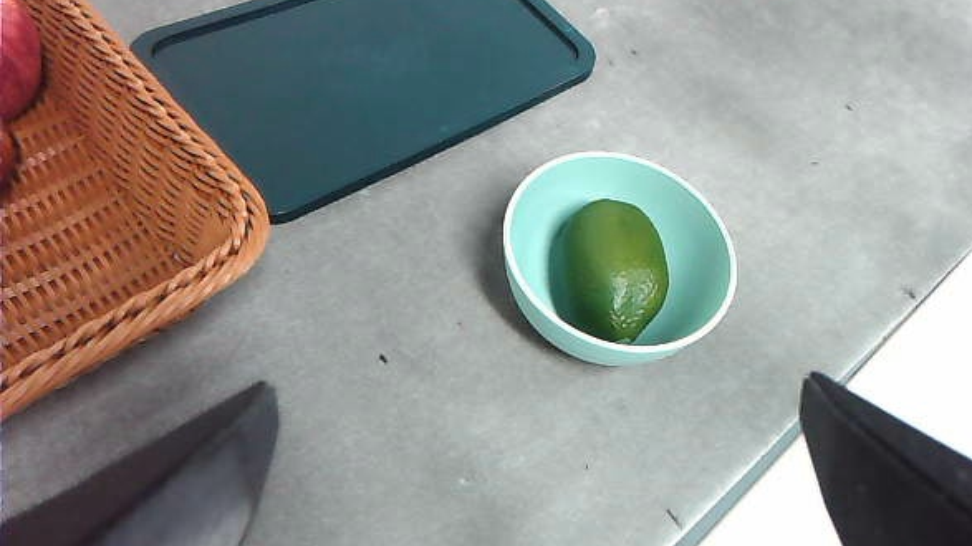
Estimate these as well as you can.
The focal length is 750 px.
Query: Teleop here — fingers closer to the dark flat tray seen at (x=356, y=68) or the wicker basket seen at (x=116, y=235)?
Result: the wicker basket
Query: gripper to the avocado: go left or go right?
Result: right
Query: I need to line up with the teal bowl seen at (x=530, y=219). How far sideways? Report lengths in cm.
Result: 0.8 cm left
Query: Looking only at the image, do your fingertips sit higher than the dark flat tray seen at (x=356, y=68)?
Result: no
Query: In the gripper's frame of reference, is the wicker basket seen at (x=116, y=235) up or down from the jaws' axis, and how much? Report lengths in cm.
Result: 7.0 cm down
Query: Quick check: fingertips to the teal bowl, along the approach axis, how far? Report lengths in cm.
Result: 27.8 cm
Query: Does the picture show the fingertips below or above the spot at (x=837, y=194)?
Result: below
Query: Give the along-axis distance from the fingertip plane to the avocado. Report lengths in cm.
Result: 24.4 cm
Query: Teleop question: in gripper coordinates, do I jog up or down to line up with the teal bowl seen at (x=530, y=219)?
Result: down
